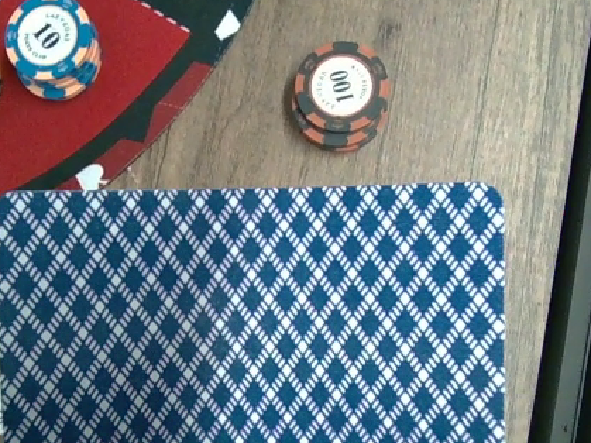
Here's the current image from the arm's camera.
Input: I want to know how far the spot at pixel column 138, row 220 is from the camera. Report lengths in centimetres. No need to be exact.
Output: 7 centimetres
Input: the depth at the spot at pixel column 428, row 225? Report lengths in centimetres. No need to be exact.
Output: 7 centimetres
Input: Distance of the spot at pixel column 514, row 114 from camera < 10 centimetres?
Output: nope
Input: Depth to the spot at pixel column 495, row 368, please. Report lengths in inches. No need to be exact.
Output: 3 inches
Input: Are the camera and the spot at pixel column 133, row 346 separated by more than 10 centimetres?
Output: nope
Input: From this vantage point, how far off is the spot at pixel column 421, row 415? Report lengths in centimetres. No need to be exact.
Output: 6 centimetres
